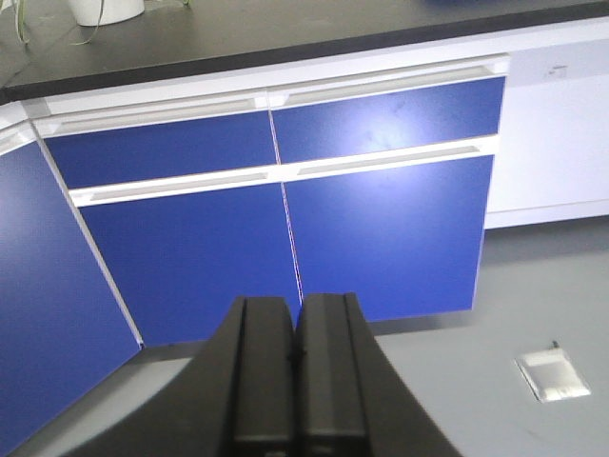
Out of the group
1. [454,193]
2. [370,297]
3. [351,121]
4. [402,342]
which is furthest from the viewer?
[402,342]

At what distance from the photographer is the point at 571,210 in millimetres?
1373

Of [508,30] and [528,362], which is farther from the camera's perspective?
[528,362]

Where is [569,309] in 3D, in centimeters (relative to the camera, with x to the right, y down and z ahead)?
(67.3, 24.9, 116.4)

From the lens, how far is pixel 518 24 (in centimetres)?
70.2

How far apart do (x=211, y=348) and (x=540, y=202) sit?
1.461 meters

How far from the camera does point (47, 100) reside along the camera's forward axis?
0.748m

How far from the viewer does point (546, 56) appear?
109.4 cm

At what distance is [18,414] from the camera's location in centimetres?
94.1

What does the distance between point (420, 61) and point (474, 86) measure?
10.9cm

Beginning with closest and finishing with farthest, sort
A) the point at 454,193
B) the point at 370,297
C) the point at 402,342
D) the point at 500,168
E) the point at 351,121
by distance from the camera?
the point at 351,121
the point at 454,193
the point at 370,297
the point at 402,342
the point at 500,168

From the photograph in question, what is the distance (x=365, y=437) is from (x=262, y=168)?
78.5 centimetres

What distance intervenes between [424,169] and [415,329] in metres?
0.489

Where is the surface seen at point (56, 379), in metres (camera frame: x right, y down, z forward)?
(-0.499, 0.356, 0.982)

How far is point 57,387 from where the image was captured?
3.252ft

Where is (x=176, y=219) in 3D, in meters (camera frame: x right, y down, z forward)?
(-0.230, 0.021, 0.903)

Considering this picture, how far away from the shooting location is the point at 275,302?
0.369 feet

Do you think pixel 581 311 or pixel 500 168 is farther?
pixel 500 168

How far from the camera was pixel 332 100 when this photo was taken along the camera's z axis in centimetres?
77.1

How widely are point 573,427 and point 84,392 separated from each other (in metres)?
1.033

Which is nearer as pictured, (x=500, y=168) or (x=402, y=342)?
(x=402, y=342)

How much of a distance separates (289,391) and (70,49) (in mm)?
896

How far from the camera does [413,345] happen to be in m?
1.138
